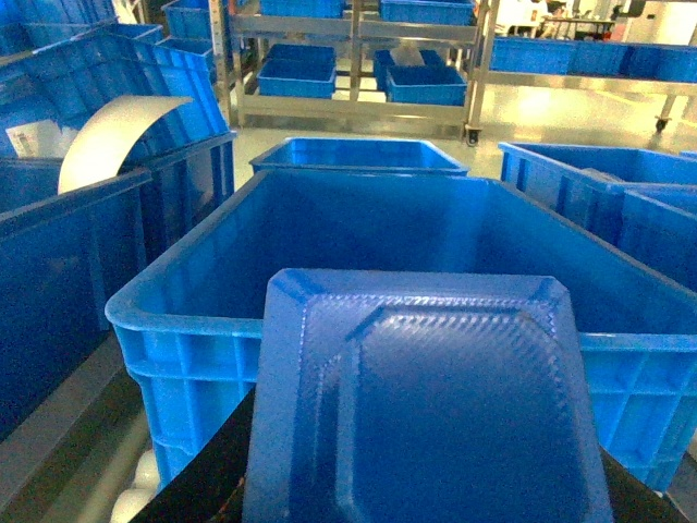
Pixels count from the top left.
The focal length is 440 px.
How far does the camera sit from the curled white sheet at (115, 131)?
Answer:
approx. 508 millimetres
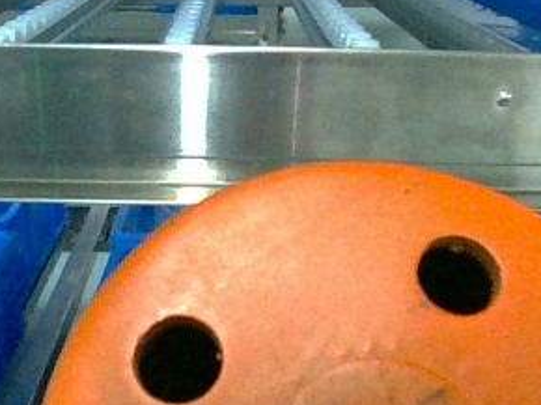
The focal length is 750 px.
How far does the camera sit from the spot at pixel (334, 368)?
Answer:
approx. 71 millimetres
